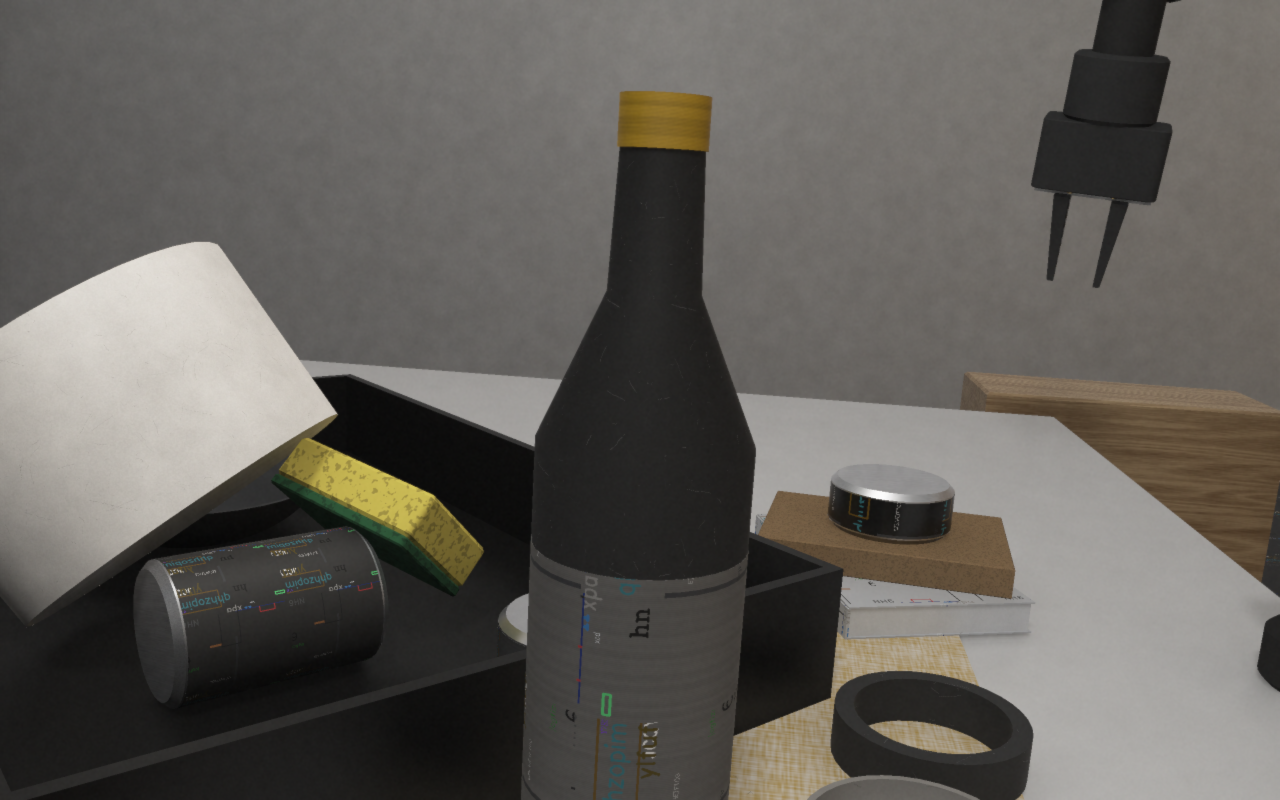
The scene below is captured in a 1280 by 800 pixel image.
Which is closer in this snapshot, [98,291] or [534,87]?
[98,291]

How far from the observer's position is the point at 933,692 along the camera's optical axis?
1.890ft

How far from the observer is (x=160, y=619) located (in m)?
0.53

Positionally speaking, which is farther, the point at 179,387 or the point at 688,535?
the point at 179,387

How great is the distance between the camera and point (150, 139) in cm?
390.3

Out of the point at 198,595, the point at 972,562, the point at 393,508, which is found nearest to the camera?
the point at 198,595

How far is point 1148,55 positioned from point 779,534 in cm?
47.7

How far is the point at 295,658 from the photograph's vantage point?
55.3cm

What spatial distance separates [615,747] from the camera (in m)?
0.36

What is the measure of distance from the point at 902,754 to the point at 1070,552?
1.464 ft

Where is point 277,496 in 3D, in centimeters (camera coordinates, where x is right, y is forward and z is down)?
(-28.0, 84.5, 7.4)

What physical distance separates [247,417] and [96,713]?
6.31 inches

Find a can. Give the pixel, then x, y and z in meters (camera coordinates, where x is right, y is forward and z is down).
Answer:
(891, 504), at (0.167, 0.729, 0.069)

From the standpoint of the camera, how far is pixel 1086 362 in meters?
3.96

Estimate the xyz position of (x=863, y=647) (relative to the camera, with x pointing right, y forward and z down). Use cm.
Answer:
(13.7, 67.1, 15.1)

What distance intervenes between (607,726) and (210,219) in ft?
13.07

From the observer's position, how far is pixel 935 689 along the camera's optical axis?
576mm

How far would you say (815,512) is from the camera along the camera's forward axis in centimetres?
79.8
